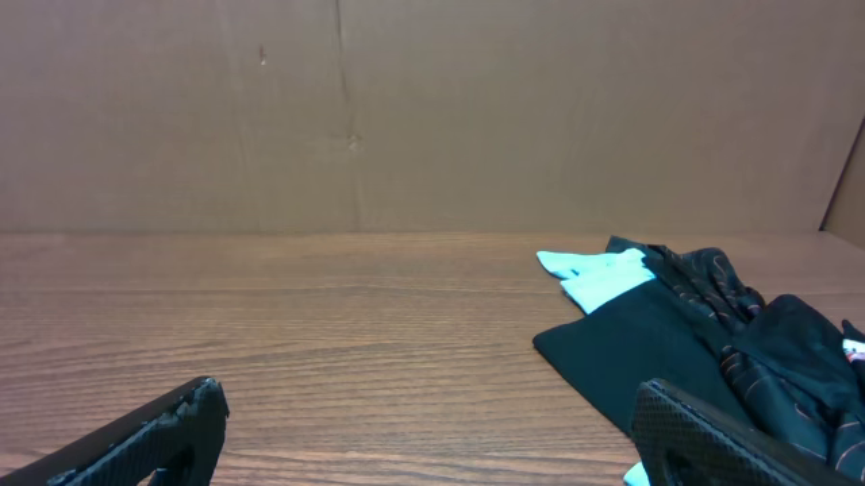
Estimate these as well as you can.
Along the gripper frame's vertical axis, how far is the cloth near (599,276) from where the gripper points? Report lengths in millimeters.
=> down by 164 millimetres
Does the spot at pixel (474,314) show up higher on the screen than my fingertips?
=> yes
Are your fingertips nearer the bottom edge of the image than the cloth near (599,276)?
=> yes
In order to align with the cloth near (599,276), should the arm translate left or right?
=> right
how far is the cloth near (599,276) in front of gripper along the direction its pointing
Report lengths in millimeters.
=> 351 millimetres
